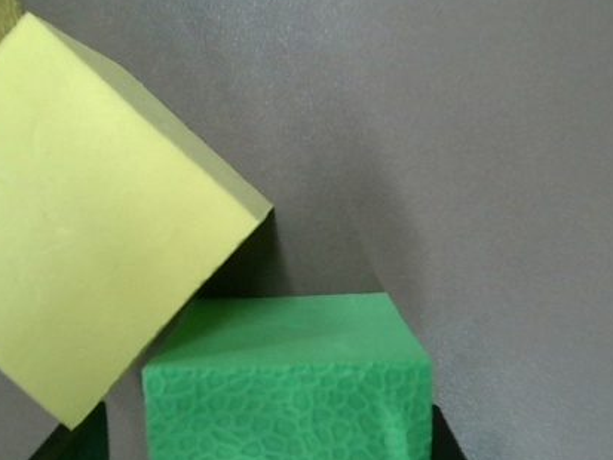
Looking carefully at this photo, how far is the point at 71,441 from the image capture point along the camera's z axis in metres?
0.130

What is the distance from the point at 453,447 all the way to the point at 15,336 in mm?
98

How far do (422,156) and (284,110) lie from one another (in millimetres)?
44

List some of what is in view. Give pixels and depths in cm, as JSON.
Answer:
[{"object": "yellow cube", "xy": [54, 220], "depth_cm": 11.4}]

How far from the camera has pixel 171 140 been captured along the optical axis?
114 mm

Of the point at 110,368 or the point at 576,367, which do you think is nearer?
the point at 110,368

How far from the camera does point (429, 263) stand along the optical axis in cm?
17.8

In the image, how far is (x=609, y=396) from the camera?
18.5 cm

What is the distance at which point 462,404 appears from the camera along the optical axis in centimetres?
18.4

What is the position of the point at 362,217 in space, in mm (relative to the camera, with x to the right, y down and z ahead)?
(17, -4, 176)

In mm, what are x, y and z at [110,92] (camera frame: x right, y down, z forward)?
(-39, -27, 112)

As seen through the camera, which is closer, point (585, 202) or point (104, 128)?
point (104, 128)

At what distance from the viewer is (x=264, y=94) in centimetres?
17.1

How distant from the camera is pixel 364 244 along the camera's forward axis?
0.177m

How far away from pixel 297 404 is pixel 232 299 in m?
0.064

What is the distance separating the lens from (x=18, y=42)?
4.37 inches

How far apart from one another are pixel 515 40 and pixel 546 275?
0.072 m
